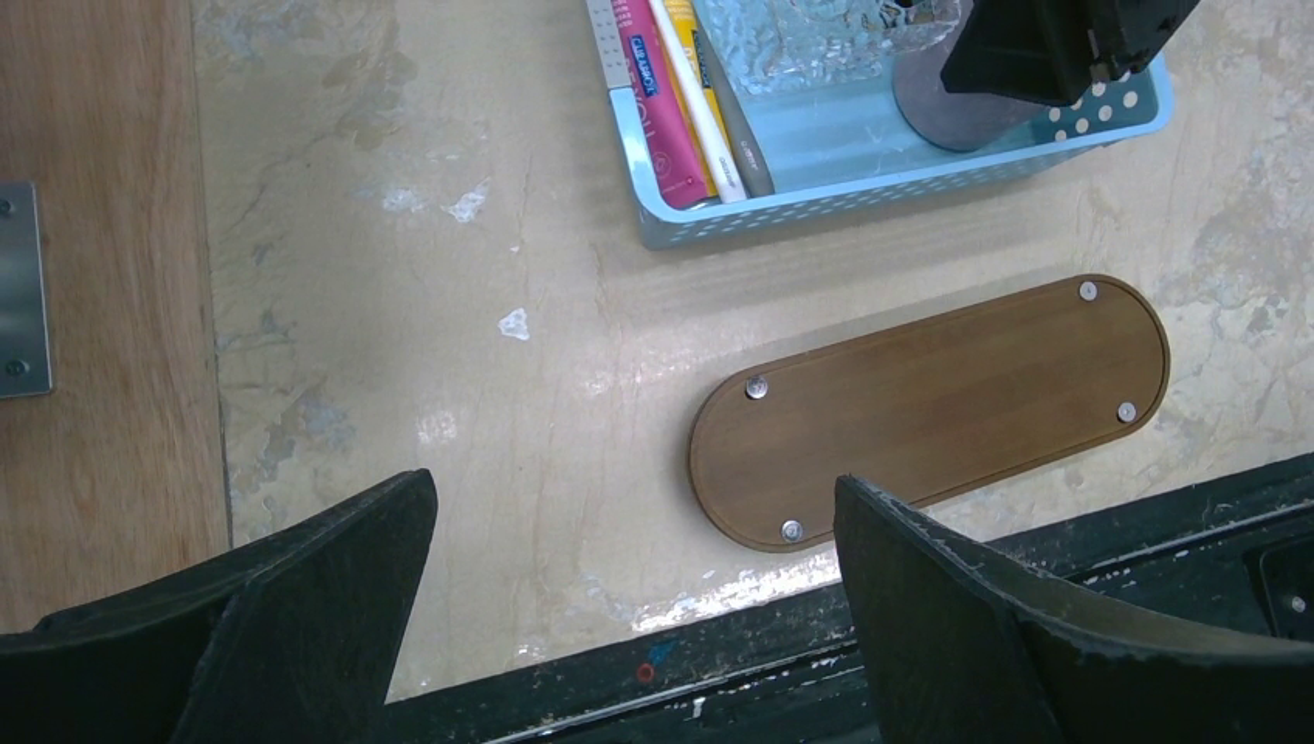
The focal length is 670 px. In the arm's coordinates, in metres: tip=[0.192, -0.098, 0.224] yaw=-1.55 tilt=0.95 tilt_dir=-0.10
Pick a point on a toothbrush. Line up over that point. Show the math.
Toothbrush: pixel (718, 155)
Going straight down, the gripper lands at: (584, 459)
Error right in the image ≈ 0.068 m
Error up in the image ≈ 0.167 m
Image right, in the arm's axes = (cos(yaw), sin(yaw)) = (cos(-1.55), sin(-1.55)) = (0.021, -1.000)
Image up, in the arm's axes = (-sin(yaw), cos(yaw)) = (1.000, 0.021)
Move = error right × image right + error up × image up = 0.068 × (0.021, -1.000) + 0.167 × (1.000, 0.021) = (0.168, -0.064) m
Goal = tip + move = (0.192, -0.098) + (0.168, -0.064) = (0.360, -0.162) m
Length of the move = √(0.168² + (-0.064)²) = 0.180 m
Lined up already (within 0.02 m)? 0.180 ≥ 0.02, so no
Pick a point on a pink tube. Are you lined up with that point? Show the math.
Pink tube: pixel (677, 161)
Going straight down, the gripper lands at: (584, 459)
Error right in the image ≈ 0.043 m
Error up in the image ≈ 0.154 m
Image right, in the arm's axes = (cos(yaw), sin(yaw)) = (cos(-1.55), sin(-1.55)) = (0.021, -1.000)
Image up, in the arm's axes = (-sin(yaw), cos(yaw)) = (1.000, 0.021)
Move = error right × image right + error up × image up = 0.043 × (0.021, -1.000) + 0.154 × (1.000, 0.021) = (0.155, -0.040) m
Goal = tip + move = (0.192, -0.098) + (0.155, -0.040) = (0.347, -0.138) m
Length of the move = √(0.155² + (-0.040)²) = 0.160 m
Lined up (within 0.02 m)? 0.160 ≥ 0.02, so no
